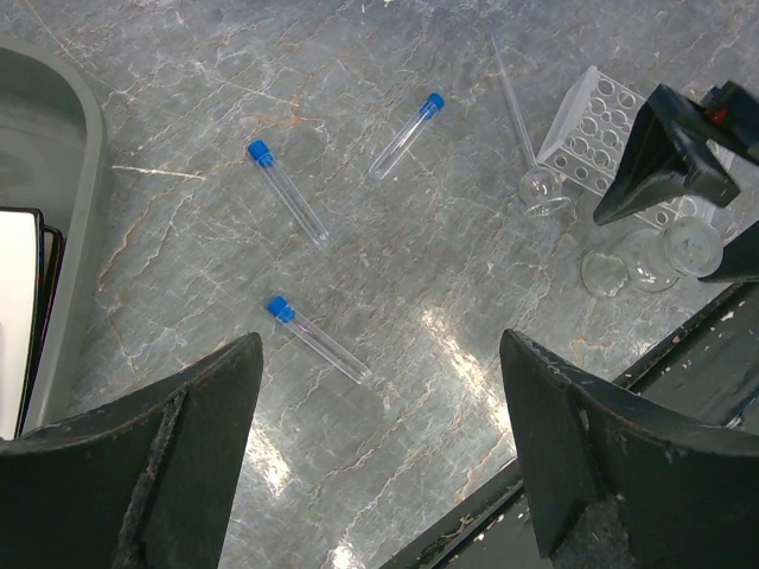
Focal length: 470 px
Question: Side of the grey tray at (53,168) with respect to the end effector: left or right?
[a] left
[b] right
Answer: [a] left

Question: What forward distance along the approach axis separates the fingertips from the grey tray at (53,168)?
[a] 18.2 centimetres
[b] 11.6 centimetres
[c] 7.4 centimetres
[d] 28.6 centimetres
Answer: [a] 18.2 centimetres

